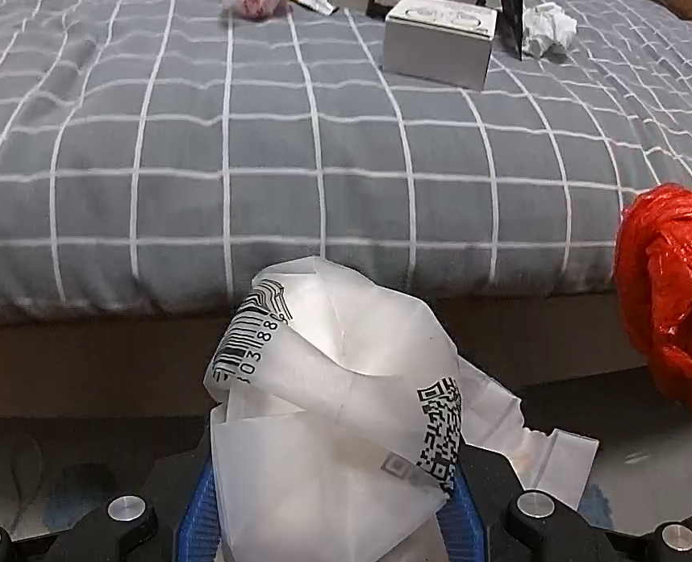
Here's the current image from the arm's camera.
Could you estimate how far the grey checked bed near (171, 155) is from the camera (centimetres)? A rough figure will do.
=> about 24 cm
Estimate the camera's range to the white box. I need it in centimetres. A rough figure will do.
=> about 28 cm
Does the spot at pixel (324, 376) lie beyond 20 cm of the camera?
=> no
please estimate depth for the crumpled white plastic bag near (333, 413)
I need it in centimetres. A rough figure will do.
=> about 9 cm
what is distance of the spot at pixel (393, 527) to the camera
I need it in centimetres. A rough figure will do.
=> about 9 cm
